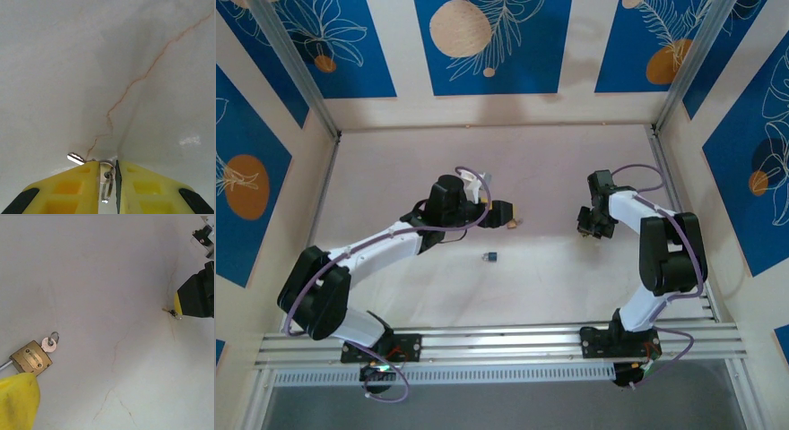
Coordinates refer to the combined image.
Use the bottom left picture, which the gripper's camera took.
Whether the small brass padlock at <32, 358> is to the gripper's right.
no

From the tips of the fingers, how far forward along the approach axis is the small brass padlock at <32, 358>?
4.2 in

